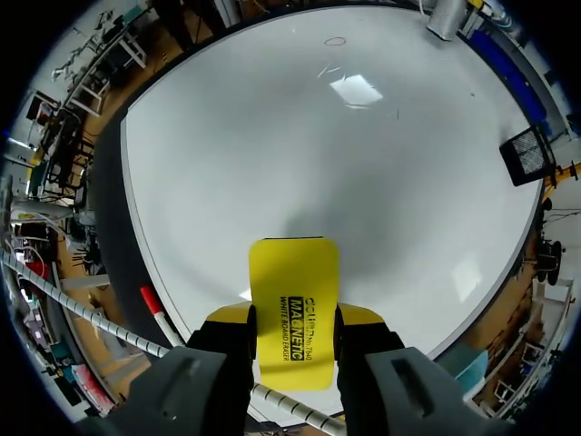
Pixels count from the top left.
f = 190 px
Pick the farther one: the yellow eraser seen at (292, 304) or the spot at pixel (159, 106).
spot at pixel (159, 106)
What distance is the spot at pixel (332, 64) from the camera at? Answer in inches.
7
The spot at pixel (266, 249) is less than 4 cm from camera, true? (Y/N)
N
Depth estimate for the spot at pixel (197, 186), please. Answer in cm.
18
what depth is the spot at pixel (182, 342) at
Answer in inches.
7
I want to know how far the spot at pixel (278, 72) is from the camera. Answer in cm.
19
